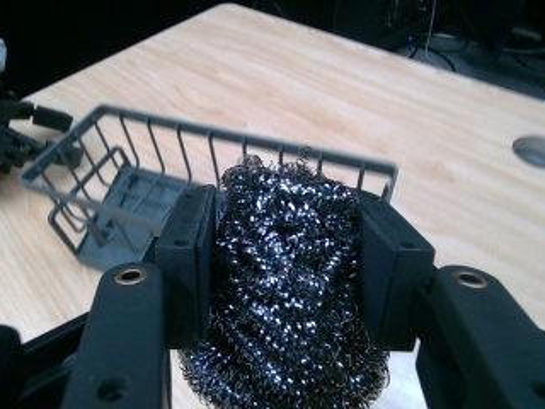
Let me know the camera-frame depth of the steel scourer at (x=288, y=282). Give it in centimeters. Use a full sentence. From the viewpoint of this photo, the steel scourer at (x=288, y=282) is 8.6 centimeters away.
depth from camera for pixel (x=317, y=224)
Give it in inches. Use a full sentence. Pixel (x=317, y=224) sits 3.6 inches from the camera.
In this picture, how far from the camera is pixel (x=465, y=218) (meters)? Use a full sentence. Relative to the camera, pixel (x=465, y=218) sits at a depth of 0.324 meters.
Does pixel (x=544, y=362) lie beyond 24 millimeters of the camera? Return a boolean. true
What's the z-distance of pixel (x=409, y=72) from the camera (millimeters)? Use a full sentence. The z-distance from the camera to pixel (x=409, y=72) is 479 millimeters.
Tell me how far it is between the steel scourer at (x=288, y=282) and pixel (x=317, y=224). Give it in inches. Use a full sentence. Measured point to point, the steel scourer at (x=288, y=282) and pixel (x=317, y=224) are 0.6 inches apart.
